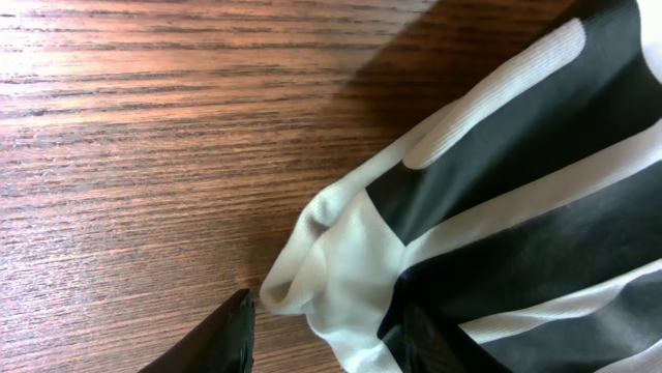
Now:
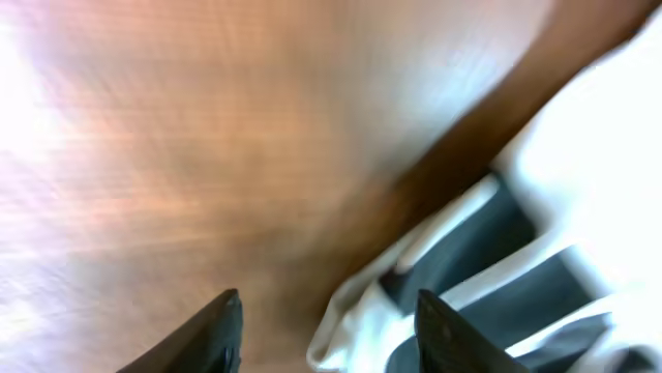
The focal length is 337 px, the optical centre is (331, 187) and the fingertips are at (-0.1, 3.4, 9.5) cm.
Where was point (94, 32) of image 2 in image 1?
out of view
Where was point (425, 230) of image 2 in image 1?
[446, 117]
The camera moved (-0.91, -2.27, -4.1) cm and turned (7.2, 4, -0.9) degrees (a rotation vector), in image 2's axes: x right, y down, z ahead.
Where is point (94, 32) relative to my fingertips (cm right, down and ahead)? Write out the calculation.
Match in image 1: out of view, so can't triangulate
Estimated depth ≈ 8.5 cm
Right of the camera = (x - centre x) * depth / focal length = (94 - 331) * 8.5 / 337 = -6.0 cm
Down from the camera = (y - centre y) * depth / focal length = (32 - 187) * 8.5 / 337 = -3.9 cm
From the fingertips = (right, down, depth) - fingertips = (-6.0, -3.9, 8.5) - (-0.1, 3.4, 9.5) = (-5.9, -7.3, -1.0) cm
Between the fingers? no
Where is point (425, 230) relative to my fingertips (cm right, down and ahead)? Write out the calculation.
Match in image 1: (446, 117)
Lens distortion: small
Without the rotation = (446, 117) rotated by (-7.2, -4, 0.9) degrees = (419, 163)
Disparity in y = 163 - 230 = -67 px
Pixels from centre = 163 - 187 = -24 px
Depth = (focal length * move down - pixels from centre * move ahead) / disparity = (337 * (-2.27) - (-24) * (-4.1)) / (-67) = (-764.99 - 98.4) / (-67) = -863.39 / (-67) = 12.9 cm
Right of the camera = (x - centre x) * depth / focal length = (425 - 331) * 12.9 / 337 = 3.6 cm
Down from the camera = (y - centre y) * depth / focal length = (230 - 187) * 12.9 / 337 = 1.6 cm
From the fingertips = (right, down, depth) - fingertips = (3.6, 1.6, 12.9) - (-0.1, 3.4, 9.5) = (3.7, -1.8, 3.4) cm
Between the fingers? no
